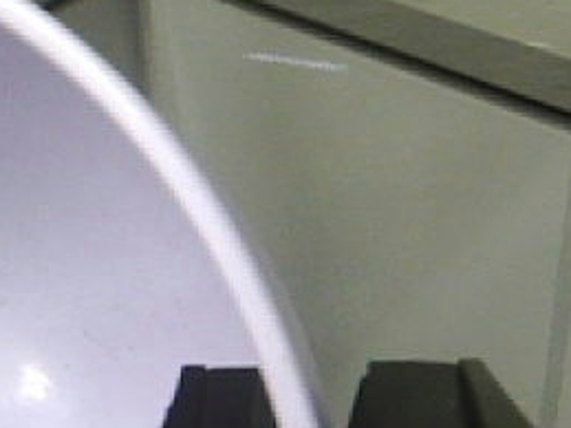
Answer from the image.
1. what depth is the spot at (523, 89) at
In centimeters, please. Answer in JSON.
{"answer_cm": 70.9}
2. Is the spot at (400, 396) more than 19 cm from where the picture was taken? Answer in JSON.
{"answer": false}
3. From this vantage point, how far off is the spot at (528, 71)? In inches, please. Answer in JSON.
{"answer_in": 27.6}
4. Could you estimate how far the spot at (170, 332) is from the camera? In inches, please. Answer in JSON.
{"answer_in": 5.7}
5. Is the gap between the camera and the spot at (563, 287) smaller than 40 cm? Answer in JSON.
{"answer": false}
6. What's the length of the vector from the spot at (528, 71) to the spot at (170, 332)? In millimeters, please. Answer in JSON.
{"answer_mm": 592}
